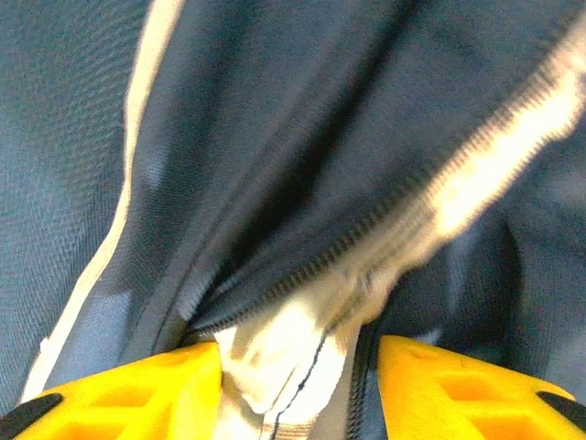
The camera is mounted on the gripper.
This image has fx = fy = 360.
The spot at (477,341) appears at a camera distance of 8.8 cm.
The spot at (200,123) appears at a camera distance of 8.8 cm.
The spot at (40,222) appears at a camera distance of 11.5 cm.
The spot at (146,394) appears at a camera distance of 7.0 cm.
The spot at (191,423) appears at a camera distance of 7.4 cm.
The spot at (146,351) appears at a camera distance of 9.6 cm.
The photo places the spot at (233,281) at a depth of 8.7 cm.
Measured point to point, the spot at (191,423) and the spot at (200,123) are 6.8 cm apart.
